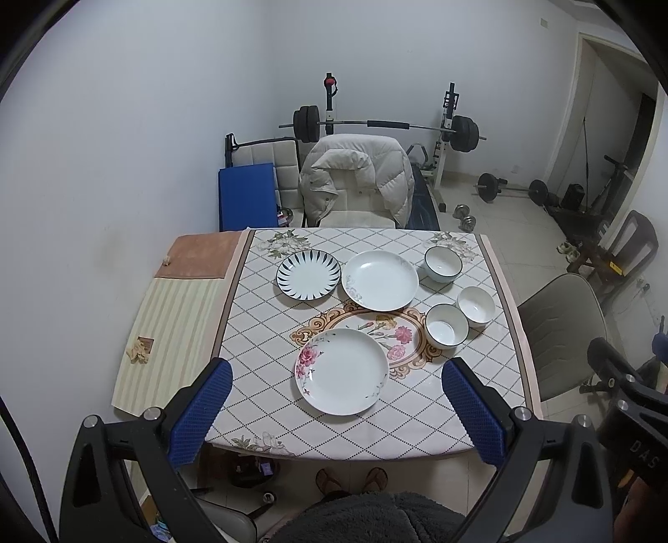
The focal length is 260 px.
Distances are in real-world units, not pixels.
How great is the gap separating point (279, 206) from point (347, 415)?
1.119 m

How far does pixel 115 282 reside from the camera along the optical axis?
0.509m

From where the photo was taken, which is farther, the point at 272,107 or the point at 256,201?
the point at 272,107

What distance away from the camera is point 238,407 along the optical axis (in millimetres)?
461

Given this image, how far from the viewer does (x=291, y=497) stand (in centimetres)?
78.8

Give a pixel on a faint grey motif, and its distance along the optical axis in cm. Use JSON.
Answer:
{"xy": [352, 290], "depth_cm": 62.9}

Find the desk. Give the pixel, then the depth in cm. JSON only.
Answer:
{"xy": [259, 401], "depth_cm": 47.0}

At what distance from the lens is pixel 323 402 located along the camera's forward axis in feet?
1.529

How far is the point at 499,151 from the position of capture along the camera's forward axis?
1.787 metres

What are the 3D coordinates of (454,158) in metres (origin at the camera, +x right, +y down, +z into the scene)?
(1.091, -1.155, 1.943)

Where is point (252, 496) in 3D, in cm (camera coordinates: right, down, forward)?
(-34.7, 89.2, 76.6)

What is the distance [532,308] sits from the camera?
75.6cm

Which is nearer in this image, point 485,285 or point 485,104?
point 485,285

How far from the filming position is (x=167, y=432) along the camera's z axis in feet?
0.204

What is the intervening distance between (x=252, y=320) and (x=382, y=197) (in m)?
0.893

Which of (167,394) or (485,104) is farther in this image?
(485,104)

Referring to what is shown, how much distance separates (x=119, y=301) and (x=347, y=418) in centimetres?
66.6

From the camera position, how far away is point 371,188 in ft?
3.792
